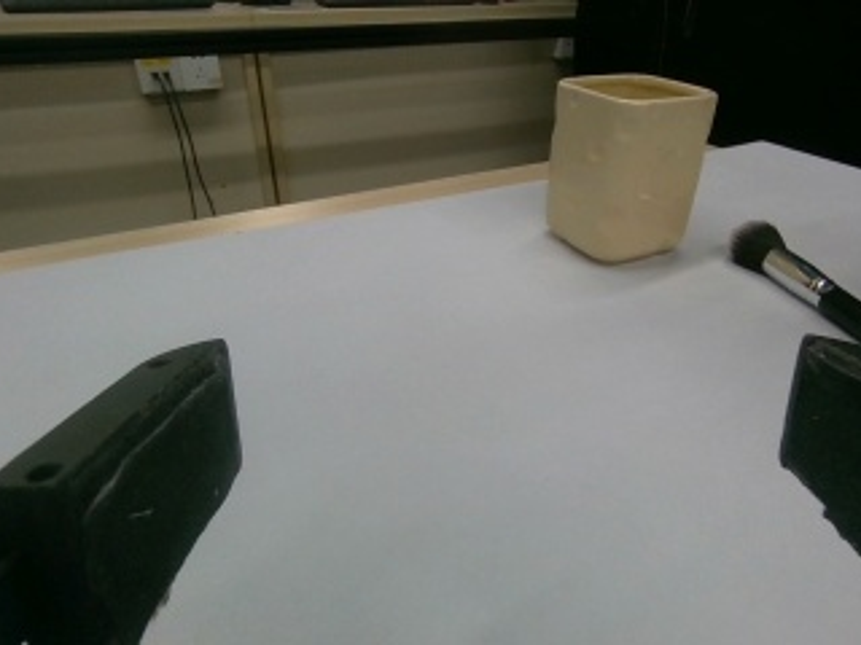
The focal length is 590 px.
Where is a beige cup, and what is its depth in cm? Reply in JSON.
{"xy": [630, 116], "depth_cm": 34.0}
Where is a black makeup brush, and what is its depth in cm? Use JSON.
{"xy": [760, 251], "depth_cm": 38.4}
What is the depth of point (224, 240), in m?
0.42
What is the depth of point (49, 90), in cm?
118.5
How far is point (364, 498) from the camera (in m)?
0.23
